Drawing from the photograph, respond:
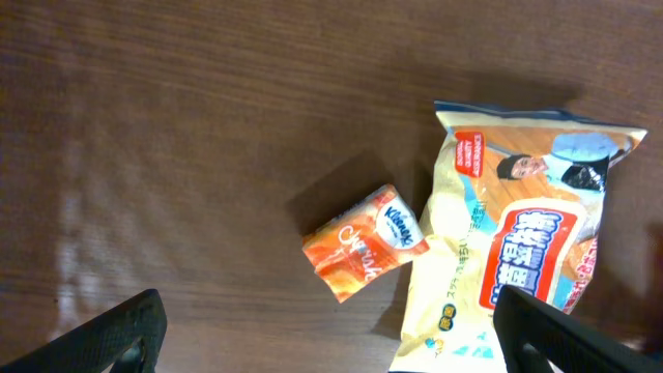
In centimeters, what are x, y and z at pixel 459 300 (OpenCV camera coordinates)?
(9.3, 8.3, 24.5)

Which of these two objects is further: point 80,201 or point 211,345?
point 211,345

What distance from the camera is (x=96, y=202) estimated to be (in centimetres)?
24.3

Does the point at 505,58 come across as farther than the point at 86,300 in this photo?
No

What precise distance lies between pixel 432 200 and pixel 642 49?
0.190 meters

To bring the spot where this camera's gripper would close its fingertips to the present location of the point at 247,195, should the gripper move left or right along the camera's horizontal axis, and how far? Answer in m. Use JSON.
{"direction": "left", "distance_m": 0.061}

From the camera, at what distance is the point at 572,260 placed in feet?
0.744

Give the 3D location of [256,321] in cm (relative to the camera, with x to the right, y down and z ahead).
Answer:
(-6.0, 10.7, 26.7)

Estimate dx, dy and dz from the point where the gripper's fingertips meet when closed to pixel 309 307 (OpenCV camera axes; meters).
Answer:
(-0.017, 0.062, 0.172)

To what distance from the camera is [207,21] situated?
22.2 centimetres

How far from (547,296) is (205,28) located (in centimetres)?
29.9

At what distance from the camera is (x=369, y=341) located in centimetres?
27.6

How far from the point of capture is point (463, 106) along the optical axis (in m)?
0.216

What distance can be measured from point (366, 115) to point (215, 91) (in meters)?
0.106

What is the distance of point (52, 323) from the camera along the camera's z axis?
0.851ft

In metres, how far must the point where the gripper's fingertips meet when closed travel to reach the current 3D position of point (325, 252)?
0.134

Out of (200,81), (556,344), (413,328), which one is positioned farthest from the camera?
(413,328)

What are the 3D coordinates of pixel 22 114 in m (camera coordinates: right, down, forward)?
(-0.212, -0.050, 0.228)

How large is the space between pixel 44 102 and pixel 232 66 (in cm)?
13.1

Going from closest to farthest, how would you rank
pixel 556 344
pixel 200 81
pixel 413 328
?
pixel 556 344
pixel 200 81
pixel 413 328

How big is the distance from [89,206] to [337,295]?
191mm

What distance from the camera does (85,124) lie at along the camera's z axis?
231 mm

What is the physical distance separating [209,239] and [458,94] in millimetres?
211

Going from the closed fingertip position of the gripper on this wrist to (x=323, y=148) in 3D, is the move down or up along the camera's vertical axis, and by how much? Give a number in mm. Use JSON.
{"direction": "up", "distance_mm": 61}

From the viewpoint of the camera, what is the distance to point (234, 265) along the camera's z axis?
257 mm

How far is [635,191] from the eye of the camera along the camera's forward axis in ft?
0.857

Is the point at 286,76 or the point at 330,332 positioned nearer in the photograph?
the point at 286,76
